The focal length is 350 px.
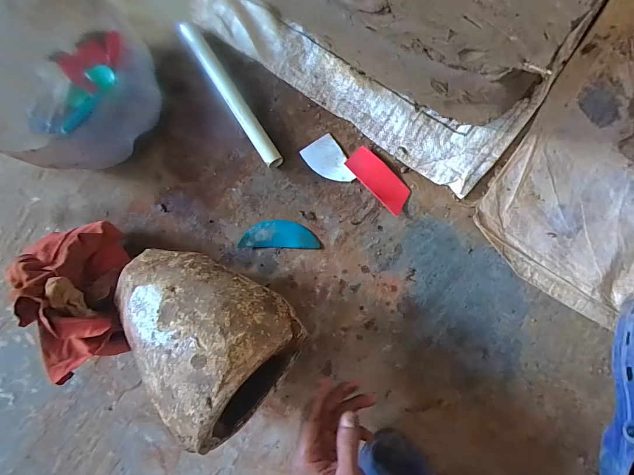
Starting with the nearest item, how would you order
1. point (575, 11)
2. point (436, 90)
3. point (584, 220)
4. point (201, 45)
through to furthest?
point (575, 11) < point (436, 90) < point (584, 220) < point (201, 45)

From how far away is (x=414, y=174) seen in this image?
51.2 centimetres

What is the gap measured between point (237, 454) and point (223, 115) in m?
0.504

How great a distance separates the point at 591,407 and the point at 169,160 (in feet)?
2.275

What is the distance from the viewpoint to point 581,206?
48.0cm

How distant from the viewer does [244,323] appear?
0.369 m

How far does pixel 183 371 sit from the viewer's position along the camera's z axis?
346 millimetres

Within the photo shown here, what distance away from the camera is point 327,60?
53.2cm

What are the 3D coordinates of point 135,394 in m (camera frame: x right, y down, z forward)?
(-0.281, 0.242, 0.538)

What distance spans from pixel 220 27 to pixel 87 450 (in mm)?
689

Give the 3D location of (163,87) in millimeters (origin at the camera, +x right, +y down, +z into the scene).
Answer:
(-233, -227, 529)

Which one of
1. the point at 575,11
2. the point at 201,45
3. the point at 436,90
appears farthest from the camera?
the point at 201,45

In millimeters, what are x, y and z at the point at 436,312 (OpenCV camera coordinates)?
(170, 107, 495)

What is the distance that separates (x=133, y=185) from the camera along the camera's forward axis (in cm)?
55.3

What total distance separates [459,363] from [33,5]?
76.6 cm

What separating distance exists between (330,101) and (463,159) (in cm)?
21.6

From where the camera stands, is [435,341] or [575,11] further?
[435,341]

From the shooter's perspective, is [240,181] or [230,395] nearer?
[230,395]

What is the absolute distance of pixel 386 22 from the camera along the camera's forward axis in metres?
0.365

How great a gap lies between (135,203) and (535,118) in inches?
23.81

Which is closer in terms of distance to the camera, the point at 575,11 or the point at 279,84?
the point at 575,11

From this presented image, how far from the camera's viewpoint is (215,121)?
0.532 meters

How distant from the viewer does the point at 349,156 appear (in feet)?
1.712
